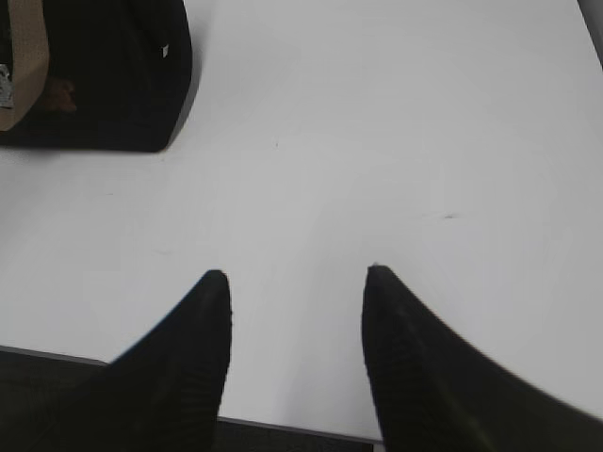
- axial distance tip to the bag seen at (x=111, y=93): 28.7 cm
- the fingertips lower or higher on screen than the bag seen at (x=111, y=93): lower
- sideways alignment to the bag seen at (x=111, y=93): left: 14.7 cm
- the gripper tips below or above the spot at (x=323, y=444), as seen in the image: above
